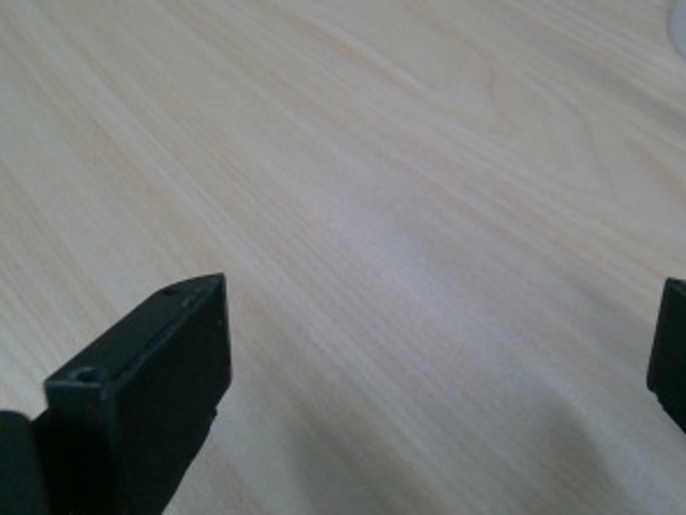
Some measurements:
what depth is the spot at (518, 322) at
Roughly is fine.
about 13 cm
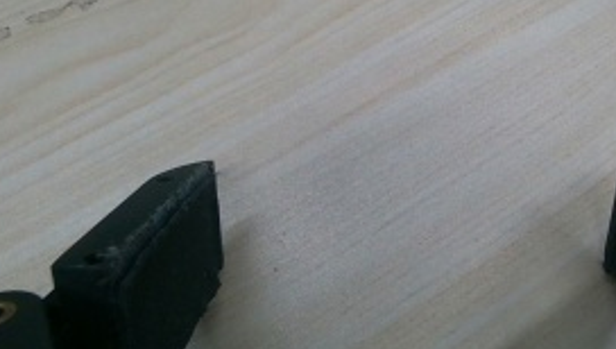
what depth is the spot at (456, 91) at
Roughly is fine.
about 15 cm
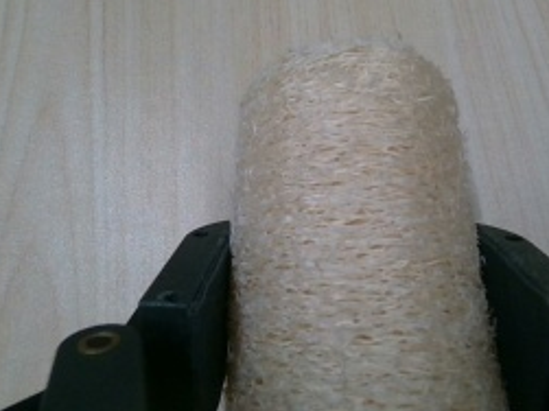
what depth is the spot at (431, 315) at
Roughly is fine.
about 6 cm
